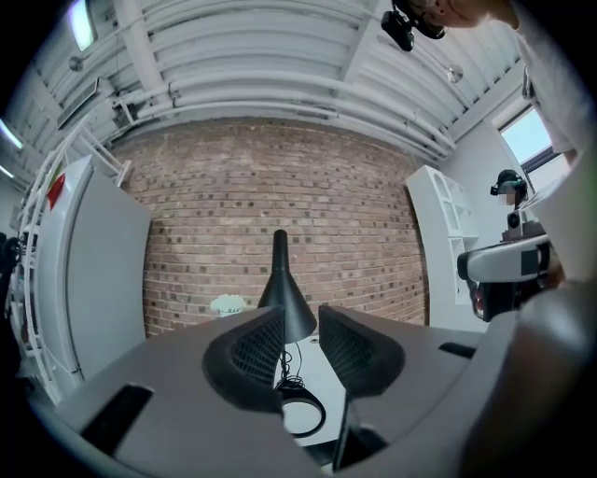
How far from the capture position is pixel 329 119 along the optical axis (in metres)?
1.183

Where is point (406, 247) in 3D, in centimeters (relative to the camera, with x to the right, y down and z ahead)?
(89.9, 8.1, 103.0)

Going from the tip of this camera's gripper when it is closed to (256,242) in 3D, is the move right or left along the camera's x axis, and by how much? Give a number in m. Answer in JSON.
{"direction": "left", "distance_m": 0.272}

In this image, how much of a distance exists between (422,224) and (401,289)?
0.599 meters

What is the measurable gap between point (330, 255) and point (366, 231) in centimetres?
34.3

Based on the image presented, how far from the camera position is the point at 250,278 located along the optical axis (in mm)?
763

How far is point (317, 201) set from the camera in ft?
3.153

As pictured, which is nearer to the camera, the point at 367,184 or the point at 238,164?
the point at 238,164

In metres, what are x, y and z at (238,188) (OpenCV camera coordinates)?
(-0.418, -0.339, 0.874)

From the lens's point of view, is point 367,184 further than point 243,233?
Yes

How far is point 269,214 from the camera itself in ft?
2.866

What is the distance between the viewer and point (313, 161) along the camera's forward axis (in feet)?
3.429

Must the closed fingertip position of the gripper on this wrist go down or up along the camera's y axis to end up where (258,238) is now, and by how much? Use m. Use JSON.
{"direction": "up", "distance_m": 0.052}

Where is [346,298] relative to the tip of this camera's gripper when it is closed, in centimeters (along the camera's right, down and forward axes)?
(28.8, 33.2, 72.8)

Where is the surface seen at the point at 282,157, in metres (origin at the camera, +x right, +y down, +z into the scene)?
(-0.141, -0.631, 1.002)

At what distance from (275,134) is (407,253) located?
4.985ft

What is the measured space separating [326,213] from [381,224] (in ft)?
1.533

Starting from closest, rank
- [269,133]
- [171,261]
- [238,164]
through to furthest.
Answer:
[171,261] → [238,164] → [269,133]

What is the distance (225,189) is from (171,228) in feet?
1.443

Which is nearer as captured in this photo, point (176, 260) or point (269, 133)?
point (176, 260)

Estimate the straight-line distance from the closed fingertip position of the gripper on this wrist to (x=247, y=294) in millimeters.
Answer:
749

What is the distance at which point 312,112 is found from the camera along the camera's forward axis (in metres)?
1.118

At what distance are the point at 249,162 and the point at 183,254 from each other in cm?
77.2

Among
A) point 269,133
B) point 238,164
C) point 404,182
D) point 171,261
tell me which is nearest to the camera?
point 171,261

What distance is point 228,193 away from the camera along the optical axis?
850 mm

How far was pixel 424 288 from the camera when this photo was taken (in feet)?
3.226

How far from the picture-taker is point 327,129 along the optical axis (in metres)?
1.202
